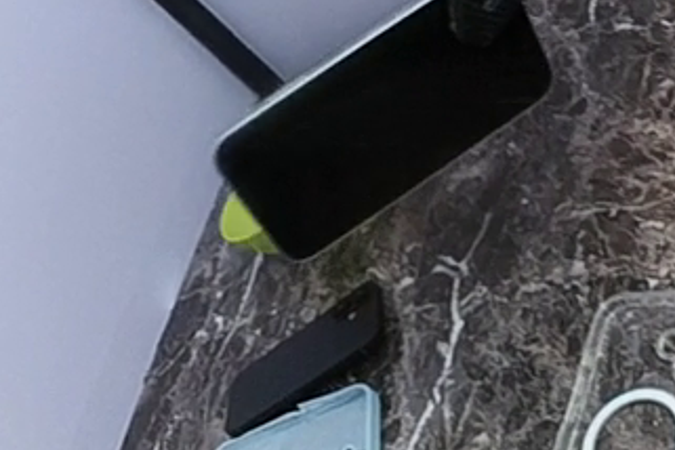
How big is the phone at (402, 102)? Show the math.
True size ≈ 14.1 cm
Opposite edges: (246, 207), (528, 19)
Size in the image = √((528 − 246)² + (207 − 19)²) = 339 px
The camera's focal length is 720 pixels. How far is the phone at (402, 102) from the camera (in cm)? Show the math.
Distance from the camera = focal length × true size ÷ size in the image = 720 × 14.1 ÷ 339 = 29.9 cm
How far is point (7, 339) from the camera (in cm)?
59.8
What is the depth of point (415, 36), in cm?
29.6
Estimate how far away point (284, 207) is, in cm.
27.4
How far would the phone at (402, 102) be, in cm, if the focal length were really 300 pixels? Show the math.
Distance from the camera = focal length × true size ÷ size in the image = 300 × 14.1 ÷ 339 = 12.5 cm
